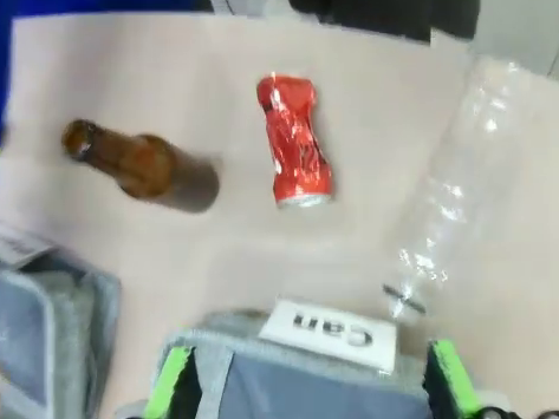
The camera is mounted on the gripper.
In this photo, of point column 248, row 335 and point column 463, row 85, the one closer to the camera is point column 248, row 335.
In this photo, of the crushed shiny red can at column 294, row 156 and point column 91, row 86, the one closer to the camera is the crushed shiny red can at column 294, row 156.
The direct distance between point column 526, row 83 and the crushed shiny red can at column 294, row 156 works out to 25 cm.
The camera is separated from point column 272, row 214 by 41 cm.
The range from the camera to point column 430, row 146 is 38 cm.
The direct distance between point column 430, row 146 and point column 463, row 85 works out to 7 cm.
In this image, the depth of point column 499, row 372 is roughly 34 cm.
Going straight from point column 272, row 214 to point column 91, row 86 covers 28 cm.
